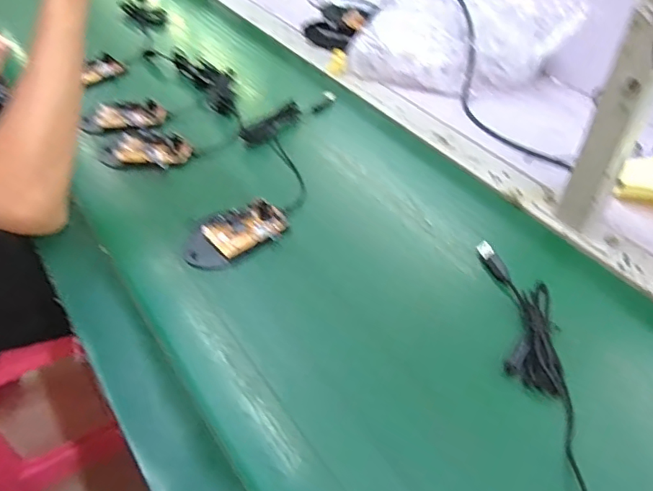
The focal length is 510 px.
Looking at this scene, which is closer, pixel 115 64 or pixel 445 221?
pixel 445 221

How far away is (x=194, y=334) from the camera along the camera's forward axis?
45.4 centimetres

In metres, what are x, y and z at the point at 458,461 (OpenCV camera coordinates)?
(0.099, 0.162, 0.376)

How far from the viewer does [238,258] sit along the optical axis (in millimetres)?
516

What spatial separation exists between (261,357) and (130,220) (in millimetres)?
230

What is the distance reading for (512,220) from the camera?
55.3 cm

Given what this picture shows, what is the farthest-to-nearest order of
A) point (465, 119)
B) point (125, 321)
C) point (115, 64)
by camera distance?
point (115, 64) → point (465, 119) → point (125, 321)

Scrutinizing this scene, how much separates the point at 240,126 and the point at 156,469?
43.3 cm

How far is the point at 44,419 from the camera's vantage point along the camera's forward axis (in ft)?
4.206

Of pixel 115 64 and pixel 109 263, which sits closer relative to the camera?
pixel 109 263

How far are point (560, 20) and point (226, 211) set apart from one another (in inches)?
21.61

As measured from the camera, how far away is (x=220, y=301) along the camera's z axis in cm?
48.1

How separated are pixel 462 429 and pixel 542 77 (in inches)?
22.94

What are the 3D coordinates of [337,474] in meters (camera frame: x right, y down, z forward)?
(0.009, 0.168, 0.374)

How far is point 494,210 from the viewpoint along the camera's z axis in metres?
0.565

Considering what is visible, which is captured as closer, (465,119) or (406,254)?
(406,254)

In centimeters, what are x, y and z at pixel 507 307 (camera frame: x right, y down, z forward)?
(17.0, 5.8, 46.6)

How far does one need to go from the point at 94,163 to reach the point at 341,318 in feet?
1.194

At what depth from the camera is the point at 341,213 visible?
557 millimetres

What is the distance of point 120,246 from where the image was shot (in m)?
0.535

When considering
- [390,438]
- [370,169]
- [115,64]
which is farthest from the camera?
[115,64]

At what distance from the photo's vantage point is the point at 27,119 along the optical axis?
49.8 cm

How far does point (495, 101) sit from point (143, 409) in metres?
0.598
